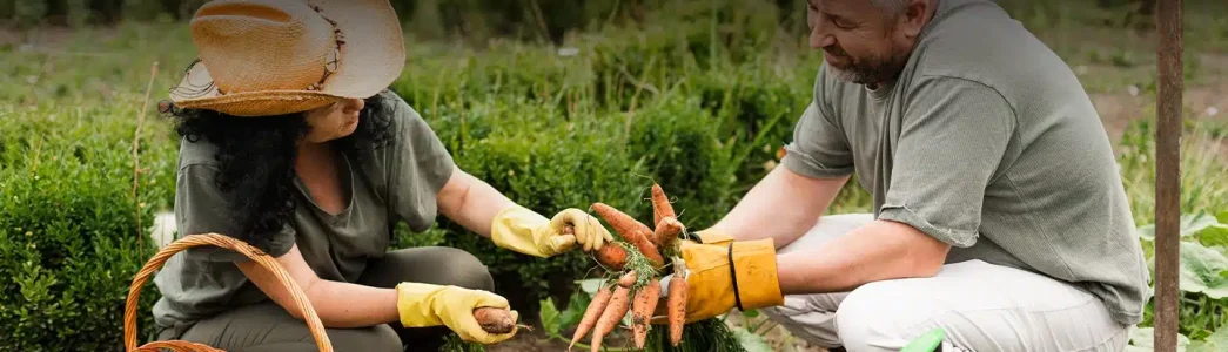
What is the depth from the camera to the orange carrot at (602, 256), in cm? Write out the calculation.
Edge pixels: (562, 231), (626, 263)
True size parallel to the image plane ~ 16.5 cm
Size in pixels = sqrt((626 - 562)**2 + (263 - 231)**2) = 72 px
Focal length ~ 1250 px
Depth = focal length * true size / size in pixels = 1250 * 16.5 / 72 = 286.5 cm
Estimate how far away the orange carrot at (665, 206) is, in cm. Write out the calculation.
Edge pixels: (654, 183), (665, 218)
True size parallel to the image plane ~ 8.7 cm
Size in pixels = sqrt((665 - 654)**2 + (218 - 183)**2) = 37 px
Depth = focal length * true size / size in pixels = 1250 * 8.7 / 37 = 293.9 cm
